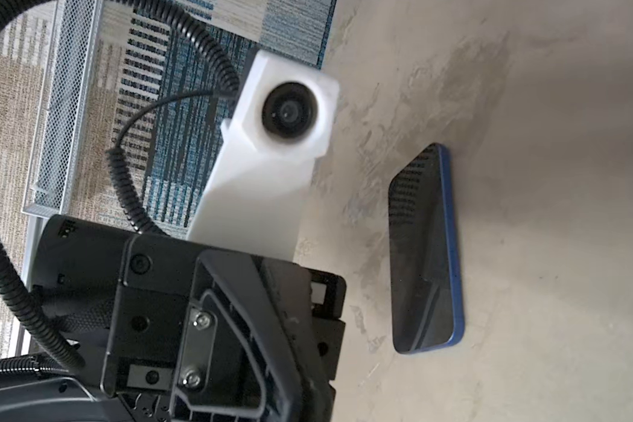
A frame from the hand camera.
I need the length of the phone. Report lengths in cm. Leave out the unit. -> 15.3
